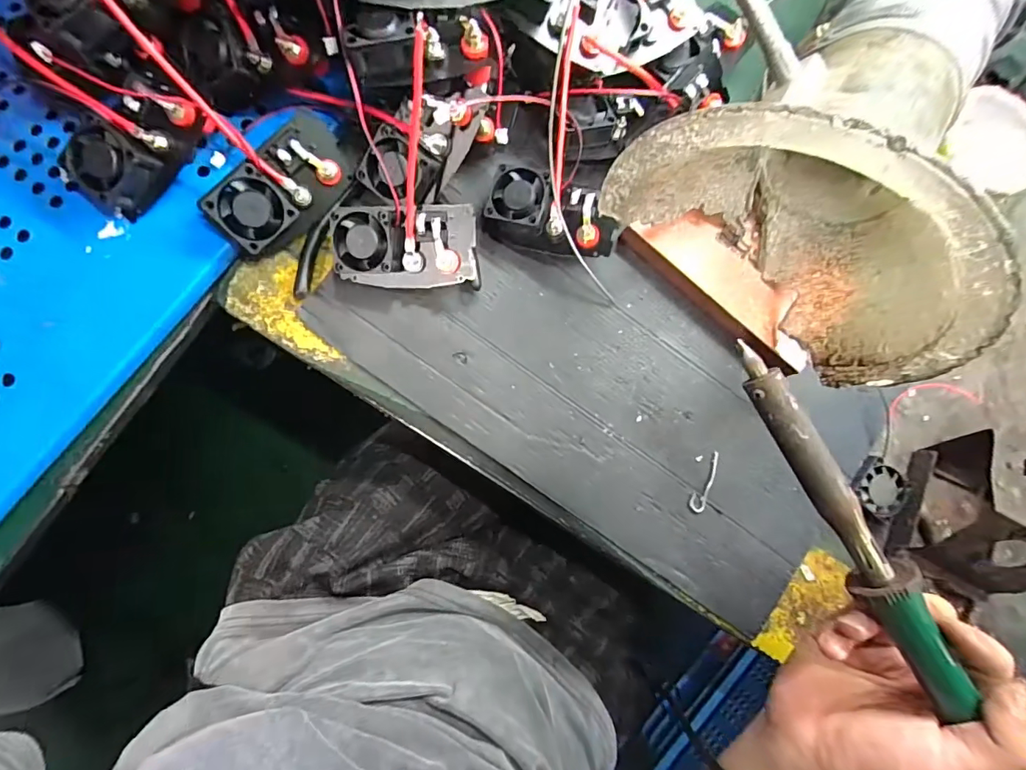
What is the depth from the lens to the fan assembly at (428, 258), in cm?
33.6
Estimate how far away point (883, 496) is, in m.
0.38
